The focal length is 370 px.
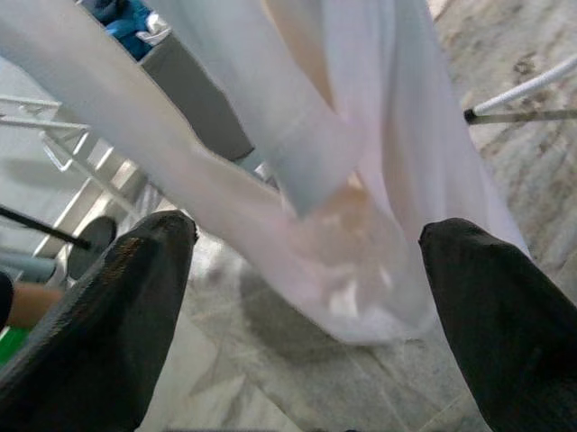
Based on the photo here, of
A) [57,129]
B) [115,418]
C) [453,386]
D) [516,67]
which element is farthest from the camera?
[57,129]

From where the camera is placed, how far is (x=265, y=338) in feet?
2.95

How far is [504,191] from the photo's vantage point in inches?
29.35

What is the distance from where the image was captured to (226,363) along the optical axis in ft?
3.06

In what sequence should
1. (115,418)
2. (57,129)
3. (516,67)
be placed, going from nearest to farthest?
(115,418)
(516,67)
(57,129)

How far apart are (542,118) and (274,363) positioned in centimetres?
79.9

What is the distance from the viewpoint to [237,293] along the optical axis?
1.00 meters

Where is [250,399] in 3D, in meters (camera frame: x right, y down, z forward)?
(-0.089, 0.436, 0.863)

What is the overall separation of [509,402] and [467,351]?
1.3cm

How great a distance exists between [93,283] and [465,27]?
115.6cm

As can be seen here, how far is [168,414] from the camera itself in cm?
97.5

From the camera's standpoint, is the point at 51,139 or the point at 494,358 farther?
the point at 51,139

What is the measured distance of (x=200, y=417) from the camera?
915 mm

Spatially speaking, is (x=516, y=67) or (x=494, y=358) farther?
(x=516, y=67)

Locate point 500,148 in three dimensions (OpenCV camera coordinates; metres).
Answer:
(0.457, -0.141, 0.784)

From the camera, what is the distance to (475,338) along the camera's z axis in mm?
75

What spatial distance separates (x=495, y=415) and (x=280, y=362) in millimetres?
849

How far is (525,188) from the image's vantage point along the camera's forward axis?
0.73m

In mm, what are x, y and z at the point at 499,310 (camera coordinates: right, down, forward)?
(40, 18, 68)

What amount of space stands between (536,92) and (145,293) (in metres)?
0.96

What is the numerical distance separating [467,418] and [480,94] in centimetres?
69.2

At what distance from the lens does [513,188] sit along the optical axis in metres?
0.74

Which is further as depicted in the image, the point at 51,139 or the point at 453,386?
the point at 51,139
